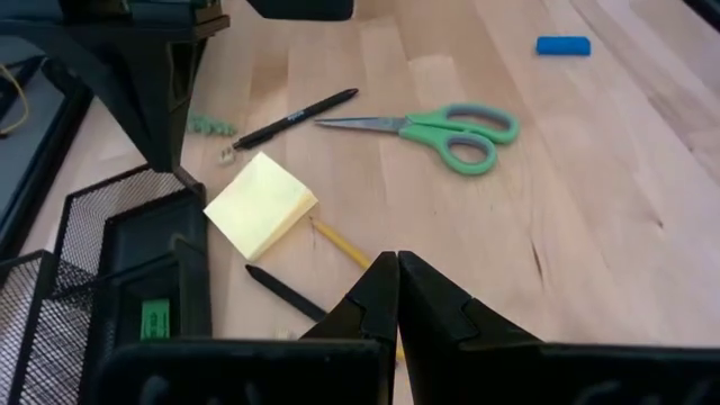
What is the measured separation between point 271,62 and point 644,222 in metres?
0.42

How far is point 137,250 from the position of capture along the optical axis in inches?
13.27

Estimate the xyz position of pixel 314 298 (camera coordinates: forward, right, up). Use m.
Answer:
(0.278, -0.037, -0.071)

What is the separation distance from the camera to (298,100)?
40.7cm

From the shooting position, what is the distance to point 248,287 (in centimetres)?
29.5

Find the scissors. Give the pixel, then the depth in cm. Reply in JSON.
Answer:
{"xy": [437, 127], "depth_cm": 33.1}

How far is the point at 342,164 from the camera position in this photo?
0.34m

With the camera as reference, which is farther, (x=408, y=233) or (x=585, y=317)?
(x=408, y=233)

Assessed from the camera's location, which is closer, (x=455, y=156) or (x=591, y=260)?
(x=591, y=260)

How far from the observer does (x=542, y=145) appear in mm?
308

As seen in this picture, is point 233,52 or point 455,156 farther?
point 233,52

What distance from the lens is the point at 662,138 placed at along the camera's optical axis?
0.945ft

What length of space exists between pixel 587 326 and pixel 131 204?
0.41 metres

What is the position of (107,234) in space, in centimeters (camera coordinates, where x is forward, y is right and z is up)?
(35.2, -24.9, -2.8)

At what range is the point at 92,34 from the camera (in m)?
0.14

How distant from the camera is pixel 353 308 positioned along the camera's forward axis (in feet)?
0.23

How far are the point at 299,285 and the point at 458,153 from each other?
0.576 ft

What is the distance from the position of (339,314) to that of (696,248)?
28.5 centimetres
